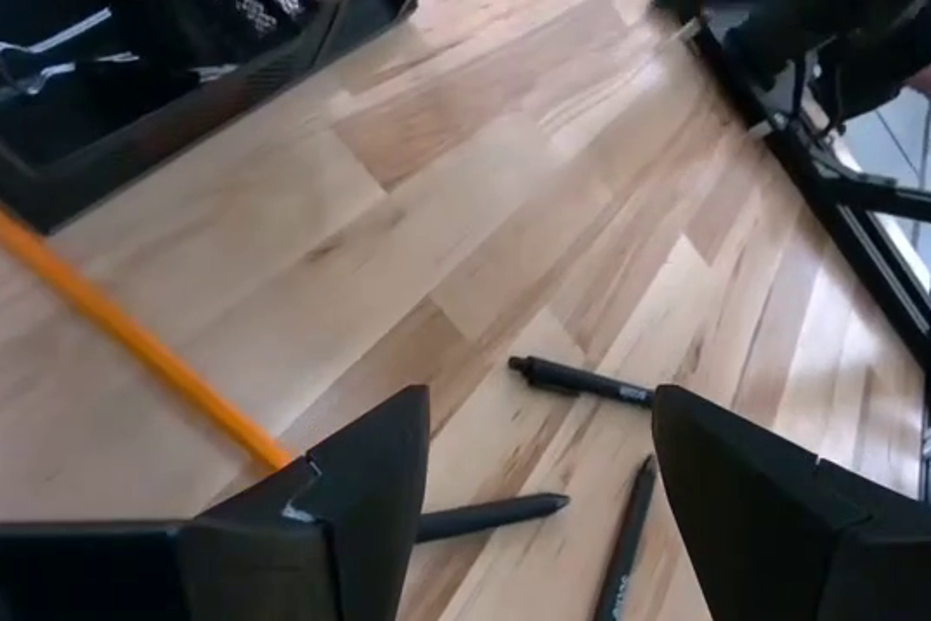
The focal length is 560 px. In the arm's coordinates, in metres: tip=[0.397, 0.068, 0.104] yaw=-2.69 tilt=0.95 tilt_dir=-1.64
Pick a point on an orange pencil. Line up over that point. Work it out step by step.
Orange pencil: pixel (110, 321)
Where the gripper would land: (342, 486)
Gap right in the image ≈ -0.081 m
Gap up in the image ≈ 0.042 m
Image right, in the arm's axes = (cos(yaw), sin(yaw)) = (cos(-2.69), sin(-2.69)) = (-0.900, -0.436)
Image up, in the arm's axes = (-sin(yaw), cos(yaw)) = (0.436, -0.900)
Move = gap right * image right + gap up * image up = -0.081 * (-0.900, -0.436) + 0.042 * (0.436, -0.900) = (0.091, -0.002) m
Target = tip + move = (0.397, 0.068) + (0.091, -0.002) = (0.488, 0.066) m
Distance to move = sqrt(0.091^2 + (-0.002)^2) = 0.091 m
Already lined up (within 0.02 m)? 0.091 >= 0.02, so no
